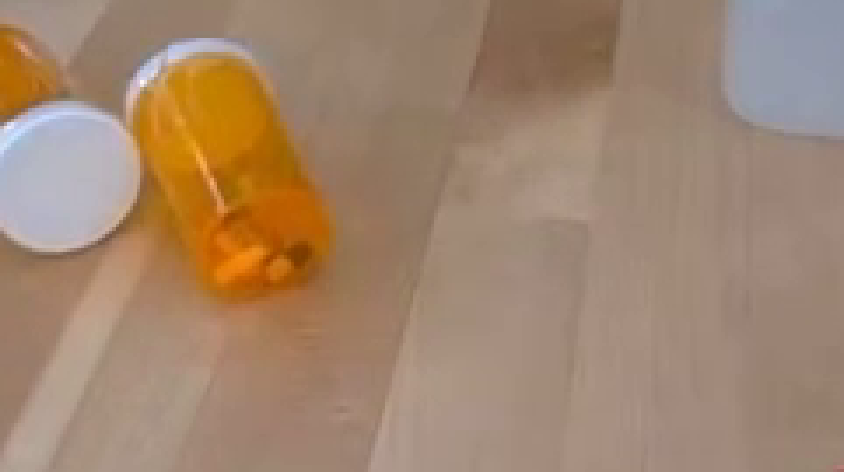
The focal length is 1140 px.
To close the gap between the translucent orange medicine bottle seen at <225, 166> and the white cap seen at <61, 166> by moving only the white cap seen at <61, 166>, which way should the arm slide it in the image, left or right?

right

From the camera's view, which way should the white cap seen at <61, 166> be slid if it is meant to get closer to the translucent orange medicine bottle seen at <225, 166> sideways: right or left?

right

